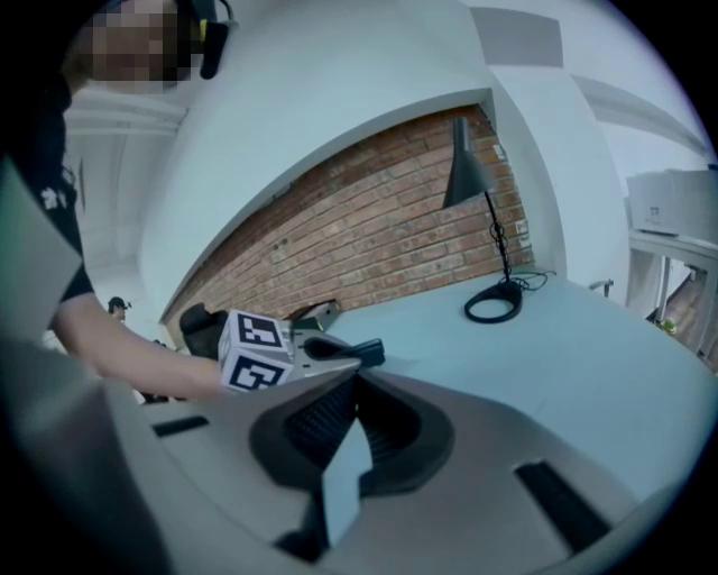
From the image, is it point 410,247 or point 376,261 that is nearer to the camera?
point 410,247

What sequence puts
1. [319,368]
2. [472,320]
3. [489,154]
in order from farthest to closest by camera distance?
[489,154], [472,320], [319,368]

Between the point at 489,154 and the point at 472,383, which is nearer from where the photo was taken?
the point at 472,383

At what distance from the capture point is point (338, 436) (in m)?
0.077

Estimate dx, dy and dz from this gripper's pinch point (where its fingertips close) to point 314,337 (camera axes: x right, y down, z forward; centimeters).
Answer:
(-7.1, 2.7, 15.8)

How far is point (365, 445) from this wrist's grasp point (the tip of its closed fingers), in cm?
19.6

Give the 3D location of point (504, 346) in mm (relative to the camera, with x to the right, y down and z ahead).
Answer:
(260, 106, 246)

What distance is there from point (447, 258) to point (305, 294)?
675 millimetres

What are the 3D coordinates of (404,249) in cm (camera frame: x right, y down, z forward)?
(16.5, -15.1, 64.1)

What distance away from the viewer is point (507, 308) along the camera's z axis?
0.334 meters

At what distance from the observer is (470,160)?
0.278m

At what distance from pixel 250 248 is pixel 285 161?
550mm

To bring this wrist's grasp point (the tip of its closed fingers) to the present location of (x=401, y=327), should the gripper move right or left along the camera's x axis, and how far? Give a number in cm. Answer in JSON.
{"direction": "right", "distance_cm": 12.0}

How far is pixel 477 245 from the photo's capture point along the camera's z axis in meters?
0.553

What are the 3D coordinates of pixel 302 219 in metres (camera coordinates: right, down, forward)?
(-0.276, -0.317, 0.721)

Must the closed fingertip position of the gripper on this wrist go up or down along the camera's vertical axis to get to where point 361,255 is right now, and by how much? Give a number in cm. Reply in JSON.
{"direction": "up", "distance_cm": 19.1}

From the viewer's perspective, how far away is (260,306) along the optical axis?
969 millimetres

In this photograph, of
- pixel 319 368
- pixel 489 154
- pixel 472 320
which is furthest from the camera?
pixel 489 154

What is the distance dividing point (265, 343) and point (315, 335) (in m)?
0.115

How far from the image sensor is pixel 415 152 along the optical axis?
514 mm

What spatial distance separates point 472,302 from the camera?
414 millimetres

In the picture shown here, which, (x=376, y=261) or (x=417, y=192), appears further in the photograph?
(x=376, y=261)

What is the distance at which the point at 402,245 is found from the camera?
0.639 m

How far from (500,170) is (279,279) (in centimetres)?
111.3

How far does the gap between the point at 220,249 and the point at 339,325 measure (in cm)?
102.1

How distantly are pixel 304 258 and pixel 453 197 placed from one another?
2.197 ft

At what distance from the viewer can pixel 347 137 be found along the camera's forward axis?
47.3 centimetres
